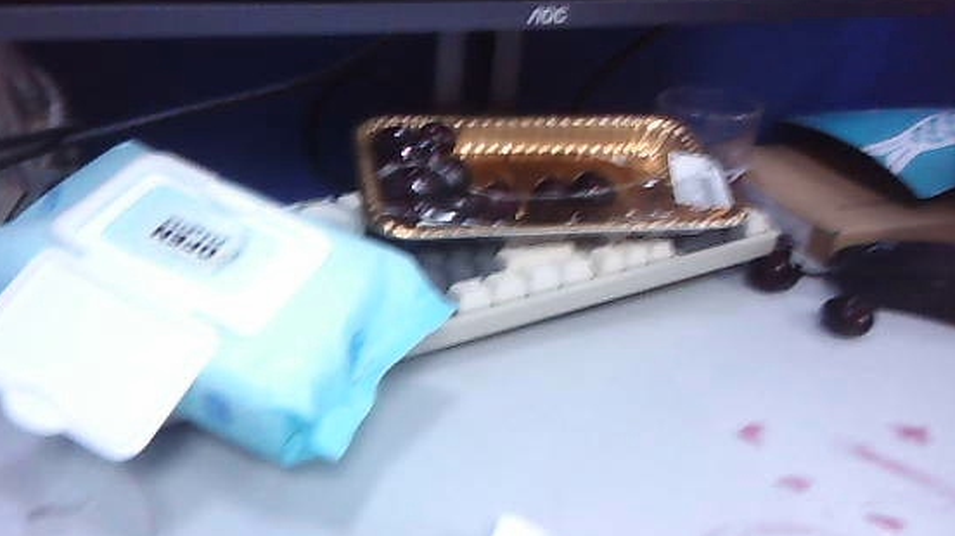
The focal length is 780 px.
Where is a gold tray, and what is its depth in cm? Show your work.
Pixel: (514, 149)
Edges: (358, 177), (670, 177)
Size in the image = 670 - 358 = 312 px
Real size ~ 20.4 cm
Distance from the camera = focal length * real size / size in the image = 780 * 20.4 / 312 = 51.0 cm
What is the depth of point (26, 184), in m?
0.457
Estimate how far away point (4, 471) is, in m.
0.363
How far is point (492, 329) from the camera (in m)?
0.454
